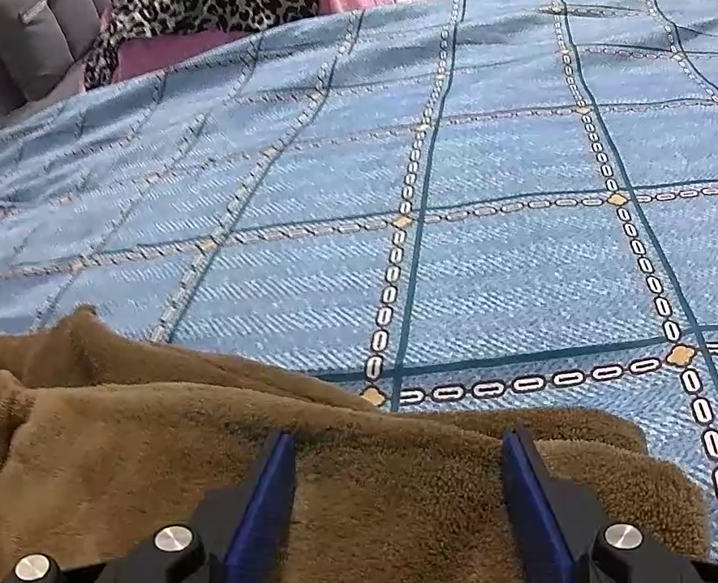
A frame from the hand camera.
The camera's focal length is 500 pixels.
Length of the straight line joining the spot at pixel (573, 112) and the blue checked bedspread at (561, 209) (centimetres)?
13.9 cm.

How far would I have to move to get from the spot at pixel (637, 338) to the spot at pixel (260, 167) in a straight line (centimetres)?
30.9 cm.

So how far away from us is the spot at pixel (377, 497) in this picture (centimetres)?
12.6 cm.

